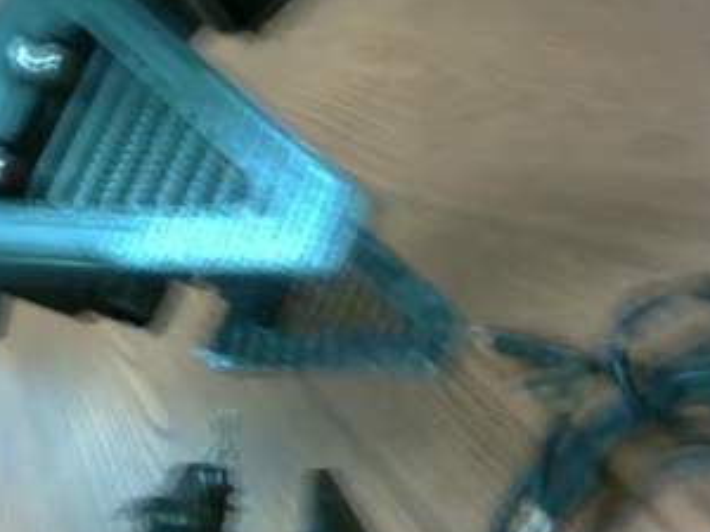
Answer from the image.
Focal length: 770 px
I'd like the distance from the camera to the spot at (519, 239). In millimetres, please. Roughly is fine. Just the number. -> 376
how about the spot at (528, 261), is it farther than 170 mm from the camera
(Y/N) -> Y
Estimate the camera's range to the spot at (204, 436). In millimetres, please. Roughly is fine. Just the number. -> 469
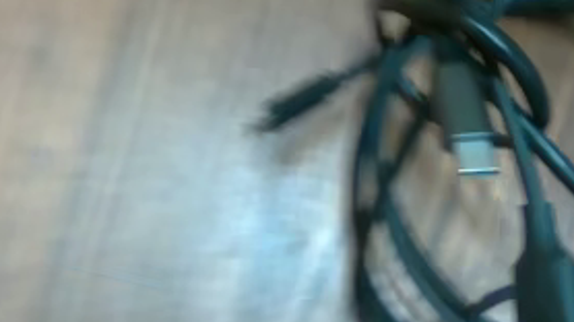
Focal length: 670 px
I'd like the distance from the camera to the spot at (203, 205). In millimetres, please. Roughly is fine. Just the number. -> 235
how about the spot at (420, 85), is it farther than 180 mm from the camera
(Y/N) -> Y
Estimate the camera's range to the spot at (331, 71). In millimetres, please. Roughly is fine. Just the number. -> 247
